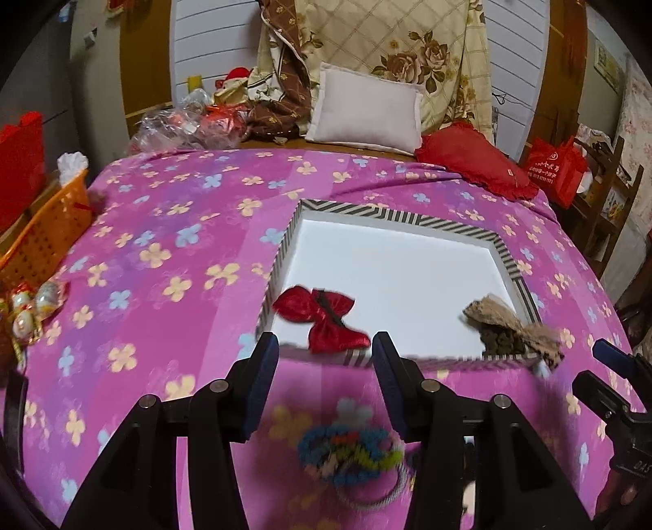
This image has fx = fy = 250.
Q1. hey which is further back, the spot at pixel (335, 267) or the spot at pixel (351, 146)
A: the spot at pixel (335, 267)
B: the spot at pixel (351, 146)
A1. B

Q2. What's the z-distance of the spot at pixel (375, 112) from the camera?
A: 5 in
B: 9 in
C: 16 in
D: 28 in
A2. D

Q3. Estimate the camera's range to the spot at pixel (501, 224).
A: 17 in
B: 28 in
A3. A

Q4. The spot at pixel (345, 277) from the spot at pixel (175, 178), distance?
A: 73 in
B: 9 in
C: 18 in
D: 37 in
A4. C

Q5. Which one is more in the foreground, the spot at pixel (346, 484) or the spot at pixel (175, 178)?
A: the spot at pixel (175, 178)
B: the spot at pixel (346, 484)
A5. B

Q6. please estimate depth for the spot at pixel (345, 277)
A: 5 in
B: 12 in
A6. B

